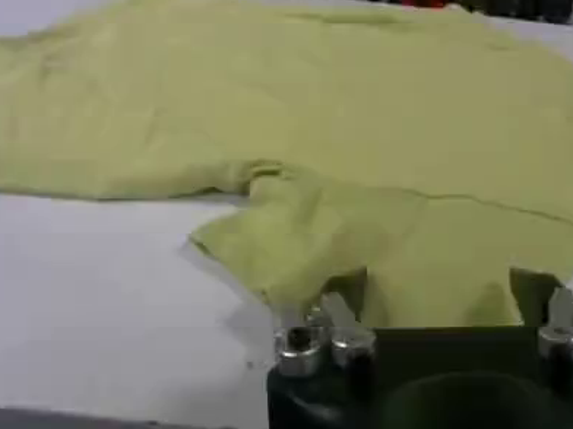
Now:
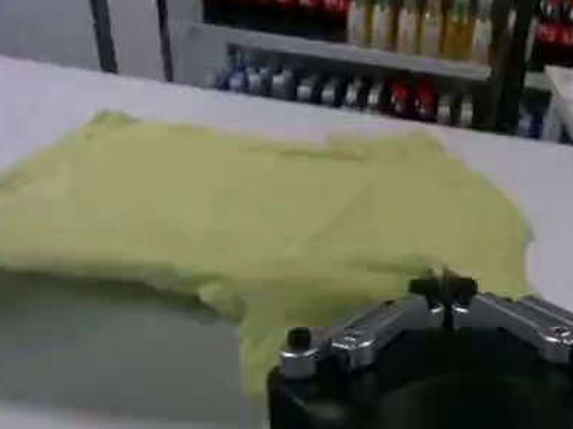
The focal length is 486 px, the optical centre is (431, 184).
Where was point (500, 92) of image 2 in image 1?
out of view
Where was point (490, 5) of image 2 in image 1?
out of view
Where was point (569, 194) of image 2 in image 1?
out of view
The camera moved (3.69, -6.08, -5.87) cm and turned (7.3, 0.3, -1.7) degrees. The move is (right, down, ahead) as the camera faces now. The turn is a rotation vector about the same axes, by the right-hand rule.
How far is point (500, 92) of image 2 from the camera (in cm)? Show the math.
Same point in image 1: out of view, so can't triangulate
Depth by eye: about 135.0 cm
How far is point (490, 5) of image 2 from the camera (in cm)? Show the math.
Same point in image 1: out of view, so can't triangulate
Depth by eye: about 136.5 cm
